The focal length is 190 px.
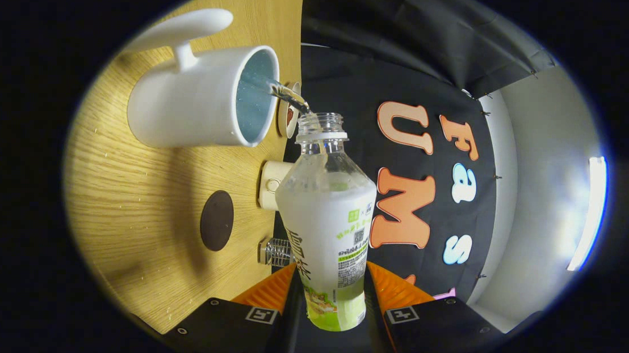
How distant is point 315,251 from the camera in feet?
0.300

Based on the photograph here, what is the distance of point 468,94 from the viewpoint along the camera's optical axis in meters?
0.748

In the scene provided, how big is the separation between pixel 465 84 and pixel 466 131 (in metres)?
0.424

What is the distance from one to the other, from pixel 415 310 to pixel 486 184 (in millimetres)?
1008

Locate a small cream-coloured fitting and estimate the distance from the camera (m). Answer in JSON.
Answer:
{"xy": [271, 184], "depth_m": 0.355}

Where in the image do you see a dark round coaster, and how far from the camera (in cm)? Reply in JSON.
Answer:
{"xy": [217, 220], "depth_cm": 23.9}

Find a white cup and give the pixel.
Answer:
(193, 102)

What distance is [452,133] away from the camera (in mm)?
665

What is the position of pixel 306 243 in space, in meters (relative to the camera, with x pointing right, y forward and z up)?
(-0.005, 0.092, -0.041)

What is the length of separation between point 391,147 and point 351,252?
0.609m

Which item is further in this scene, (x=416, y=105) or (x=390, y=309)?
(x=416, y=105)

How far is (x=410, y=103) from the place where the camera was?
2.207 ft

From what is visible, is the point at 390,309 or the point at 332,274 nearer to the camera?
the point at 390,309

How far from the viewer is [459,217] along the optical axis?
0.590 metres

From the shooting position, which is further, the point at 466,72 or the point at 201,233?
the point at 466,72

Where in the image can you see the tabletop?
(136, 201)

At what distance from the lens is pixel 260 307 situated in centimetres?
6.8

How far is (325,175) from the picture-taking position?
0.291 feet

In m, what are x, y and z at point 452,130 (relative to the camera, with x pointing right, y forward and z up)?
(0.630, 0.668, 0.260)

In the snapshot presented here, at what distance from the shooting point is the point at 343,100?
0.654m

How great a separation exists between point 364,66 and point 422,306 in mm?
935
